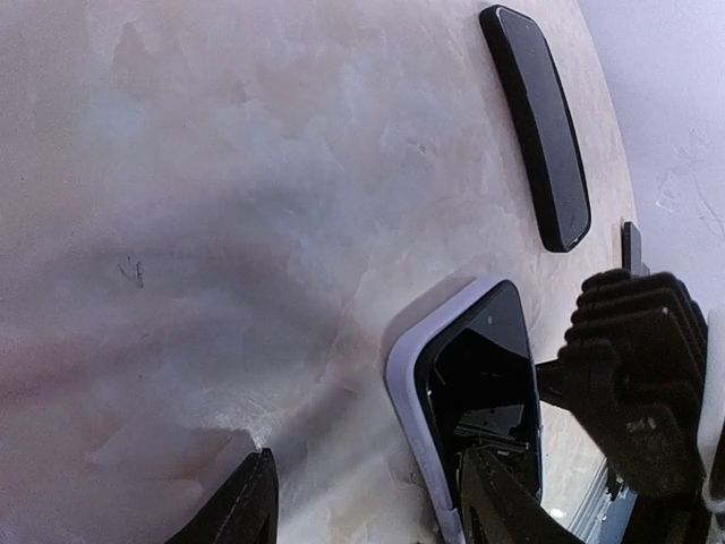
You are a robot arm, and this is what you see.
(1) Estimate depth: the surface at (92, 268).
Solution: 7.3 centimetres
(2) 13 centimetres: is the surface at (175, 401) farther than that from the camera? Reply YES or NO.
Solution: NO
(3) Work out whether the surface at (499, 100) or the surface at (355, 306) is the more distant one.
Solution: the surface at (499, 100)
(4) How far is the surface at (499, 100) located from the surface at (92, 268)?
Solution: 19.9 centimetres
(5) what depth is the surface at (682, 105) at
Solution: 39.6 centimetres
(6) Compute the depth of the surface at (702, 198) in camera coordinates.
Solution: 42.0 centimetres
